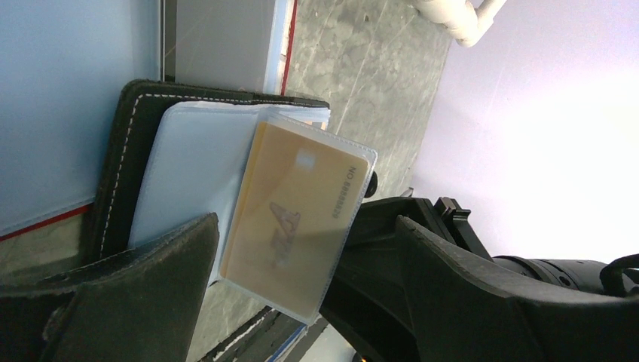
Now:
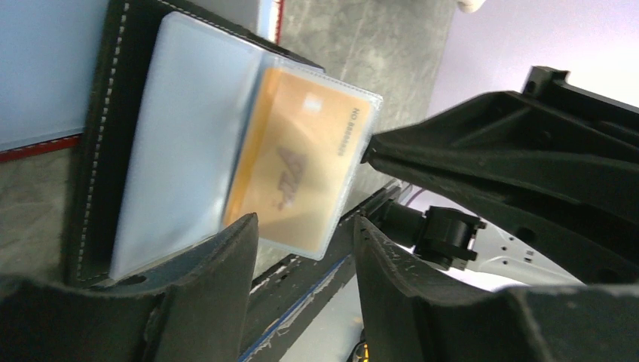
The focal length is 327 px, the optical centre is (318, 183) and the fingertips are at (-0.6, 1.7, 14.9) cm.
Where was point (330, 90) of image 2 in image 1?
[325, 147]
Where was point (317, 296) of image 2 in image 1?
[311, 329]
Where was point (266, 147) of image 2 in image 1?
[258, 201]
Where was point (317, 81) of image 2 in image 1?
[311, 136]
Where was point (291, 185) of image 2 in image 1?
[284, 243]
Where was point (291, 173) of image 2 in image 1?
[284, 231]
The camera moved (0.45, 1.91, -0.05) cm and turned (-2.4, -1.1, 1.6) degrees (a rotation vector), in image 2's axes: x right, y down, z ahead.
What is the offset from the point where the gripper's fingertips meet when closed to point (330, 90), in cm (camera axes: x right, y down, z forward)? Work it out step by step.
Same point in image 1: (325, 147)
Lens distortion: small
Corrected for the turn = (325, 147) rotated by (2.4, 1.1, -1.6) degrees = (330, 133)
Shift in y = 133 - 90 = 43 px
Pixels from centre = 133 - 183 = -50 px
Depth = (focal length × move down - pixels from centre × move ahead) / shift = (327 × 1.91 - (-50) × (-0.05)) / 43 = (624.57 - 2.5) / 43 = 622.07 / 43 = 14.5 cm
Right of the camera = (x - centre x) × depth / focal length = (330 - 318) × 14.5 / 327 = 0.5 cm
Down from the camera = (y - centre y) × depth / focal length = (90 - 183) × 14.5 / 327 = -4.1 cm
From the fingertips = (right, down, depth) - fingertips = (0.5, -4.1, 14.5) - (-0.6, 1.7, 14.9) = (1.1, -5.8, -0.4) cm
Between the fingers? no
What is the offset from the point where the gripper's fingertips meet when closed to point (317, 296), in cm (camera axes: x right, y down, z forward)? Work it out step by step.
Same point in image 1: (311, 329)
Lens distortion: small
Corrected for the turn = (311, 329) rotated by (2.4, 1.1, -1.6) degrees = (321, 313)
Shift in y = 313 - 296 = 17 px
Pixels from centre = 313 - 183 = 130 px
Depth = (focal length × move down - pixels from centre × move ahead) / shift = (327 × 1.91 - 130 × (-0.05)) / 17 = (624.57 - (-6.5)) / 17 = 631.07 / 17 = 37.1 cm
Right of the camera = (x - centre x) × depth / focal length = (317 - 318) × 37.1 / 327 = -0.1 cm
Down from the camera = (y - centre y) × depth / focal length = (296 - 183) × 37.1 / 327 = 12.8 cm
From the fingertips = (right, down, depth) - fingertips = (-0.1, 12.8, 37.1) - (-0.6, 1.7, 14.9) = (0.5, 11.1, 22.2) cm
Between the fingers? no
